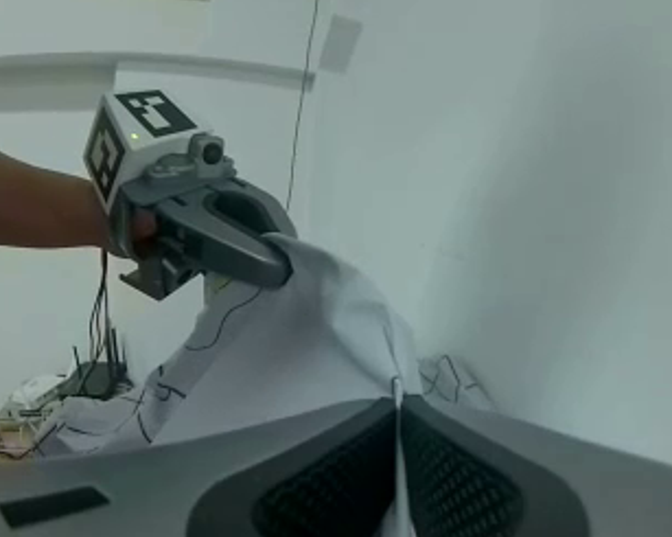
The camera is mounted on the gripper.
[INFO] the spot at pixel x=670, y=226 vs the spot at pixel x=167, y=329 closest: the spot at pixel x=670, y=226
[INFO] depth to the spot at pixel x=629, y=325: 26.6 centimetres
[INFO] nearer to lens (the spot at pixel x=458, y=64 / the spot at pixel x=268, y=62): the spot at pixel x=458, y=64
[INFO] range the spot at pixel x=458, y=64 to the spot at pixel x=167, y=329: 125.8 centimetres
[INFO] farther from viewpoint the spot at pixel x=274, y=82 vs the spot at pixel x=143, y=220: the spot at pixel x=274, y=82
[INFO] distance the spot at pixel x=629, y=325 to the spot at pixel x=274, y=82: 119.7 centimetres
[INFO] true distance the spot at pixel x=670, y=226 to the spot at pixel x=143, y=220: 45.8 centimetres
